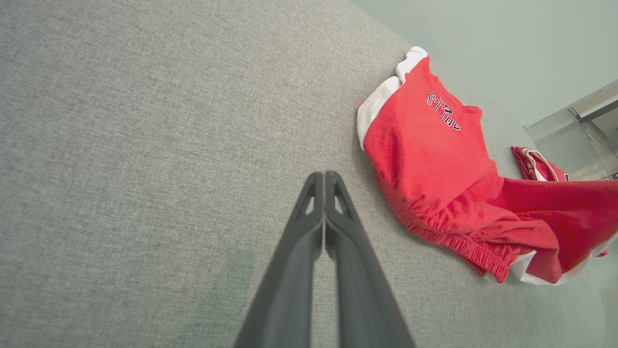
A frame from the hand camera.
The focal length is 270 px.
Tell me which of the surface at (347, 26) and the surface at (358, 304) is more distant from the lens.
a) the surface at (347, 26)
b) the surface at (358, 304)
a
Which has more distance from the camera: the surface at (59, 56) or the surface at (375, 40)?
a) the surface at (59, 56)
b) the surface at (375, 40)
b
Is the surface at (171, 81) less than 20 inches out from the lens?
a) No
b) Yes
b
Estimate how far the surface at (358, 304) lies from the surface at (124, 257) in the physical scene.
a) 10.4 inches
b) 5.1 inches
b
